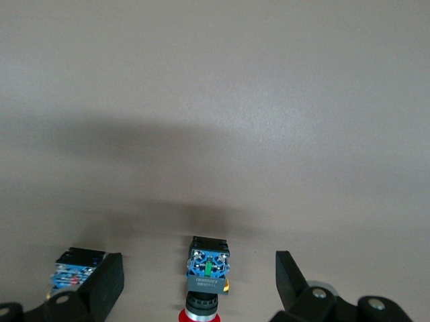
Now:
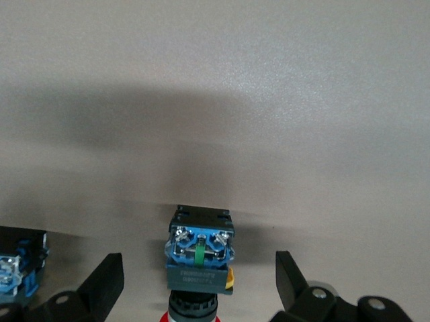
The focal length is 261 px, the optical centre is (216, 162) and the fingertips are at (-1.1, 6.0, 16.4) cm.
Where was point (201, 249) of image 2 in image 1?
[209, 265]
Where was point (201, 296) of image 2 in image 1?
[208, 295]
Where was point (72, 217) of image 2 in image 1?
[123, 243]
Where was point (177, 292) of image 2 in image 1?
[193, 293]
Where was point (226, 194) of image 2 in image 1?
[224, 229]
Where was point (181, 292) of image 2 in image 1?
[195, 292]
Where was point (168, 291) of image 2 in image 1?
[186, 292]
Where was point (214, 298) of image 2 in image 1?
[216, 297]
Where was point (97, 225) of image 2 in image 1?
[142, 248]
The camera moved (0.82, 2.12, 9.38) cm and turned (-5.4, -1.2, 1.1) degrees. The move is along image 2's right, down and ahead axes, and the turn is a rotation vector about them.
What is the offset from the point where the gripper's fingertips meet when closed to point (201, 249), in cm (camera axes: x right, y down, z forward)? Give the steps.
Same point in image 1: (209, 265)
Lens distortion: small
Without the rotation = (209, 265) rotated by (5.4, 1.2, -1.1) degrees = (216, 238)
Disparity in x = 216 − 201 = 15 px
Pixels from centre = 216 − 216 = 0 px
Depth = (focal length × move right − pixels from centre × move ahead) ÷ disparity = (261 × 0.82 − 0 × 9.38) ÷ 15 = (214.02 − 0) ÷ 15 = 214.02 ÷ 15 = 14.3 cm
Right of the camera = (x − centre x) × depth ÷ focal length = (201 − 216) × 14.3 ÷ 261 = -0.8 cm
Down from the camera = (y − centre y) × depth ÷ focal length = (249 − 162) × 14.3 ÷ 261 = 4.8 cm
Offset = (right, down, depth) − fingertips = (-0.8, 4.8, 14.3) − (-1.1, 6.0, 16.4) = (0.3, -1.2, -2.1) cm
Would closing now pinch that exact spot? maybe
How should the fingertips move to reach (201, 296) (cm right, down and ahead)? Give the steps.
Same point in image 1: (208, 295)
Lens distortion: small, but the point shifts too little to triangulate reliably
Depth by eye ≈ 14.6 cm
Right of the camera = (x − centre x) × depth ÷ focal length = (201 − 216) × 14.6 ÷ 261 = -0.8 cm
Down from the camera = (y − centre y) × depth ÷ focal length = (296 − 162) × 14.6 ÷ 261 = 7.5 cm
Offset = (right, down, depth) − fingertips = (-0.8, 7.5, 14.6) − (-1.1, 6.0, 16.4) = (0.3, 1.5, -1.8) cm
Would closing now pinch that exact spot? maybe
